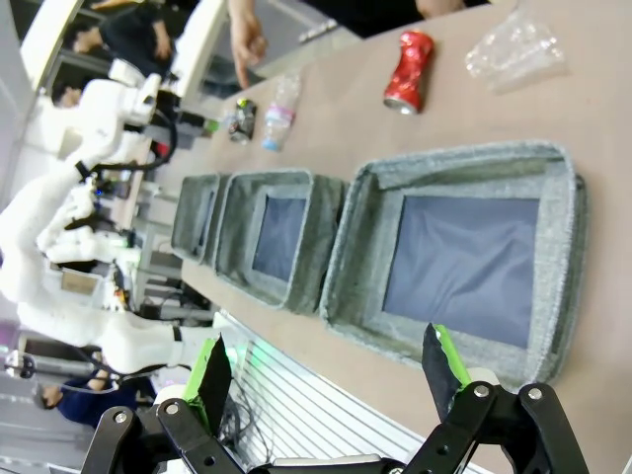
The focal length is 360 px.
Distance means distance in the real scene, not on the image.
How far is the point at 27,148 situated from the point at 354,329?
6190 millimetres

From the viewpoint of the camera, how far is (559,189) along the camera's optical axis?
0.850ft

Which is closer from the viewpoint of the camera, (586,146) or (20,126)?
(586,146)

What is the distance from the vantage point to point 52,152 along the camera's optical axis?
15.016ft

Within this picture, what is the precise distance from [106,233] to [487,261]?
2.440m

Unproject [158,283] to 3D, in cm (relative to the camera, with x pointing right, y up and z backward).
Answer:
(-116.5, -28.2, -252.2)

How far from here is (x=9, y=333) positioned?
361.4cm

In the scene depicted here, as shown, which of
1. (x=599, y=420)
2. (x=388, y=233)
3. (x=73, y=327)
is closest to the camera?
(x=599, y=420)

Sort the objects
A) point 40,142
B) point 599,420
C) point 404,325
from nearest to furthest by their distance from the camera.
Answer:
point 599,420 → point 404,325 → point 40,142

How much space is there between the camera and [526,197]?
1.103 ft

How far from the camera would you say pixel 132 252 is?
2.098 metres

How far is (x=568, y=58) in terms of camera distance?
30.9cm

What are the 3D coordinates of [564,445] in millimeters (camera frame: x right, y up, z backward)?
(65, -52, -68)

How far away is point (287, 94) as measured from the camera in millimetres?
734

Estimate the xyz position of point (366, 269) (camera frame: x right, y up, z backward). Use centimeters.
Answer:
(7.1, -3.2, -49.4)

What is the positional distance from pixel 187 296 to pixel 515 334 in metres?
2.589

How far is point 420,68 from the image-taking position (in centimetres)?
45.6

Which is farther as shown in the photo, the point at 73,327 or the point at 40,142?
the point at 40,142

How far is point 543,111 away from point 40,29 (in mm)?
6206

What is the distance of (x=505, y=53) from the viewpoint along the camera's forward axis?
0.379m

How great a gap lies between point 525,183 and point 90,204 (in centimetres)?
242.9

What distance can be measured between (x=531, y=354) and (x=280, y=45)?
329.8 centimetres

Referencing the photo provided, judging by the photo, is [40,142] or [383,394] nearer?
[383,394]
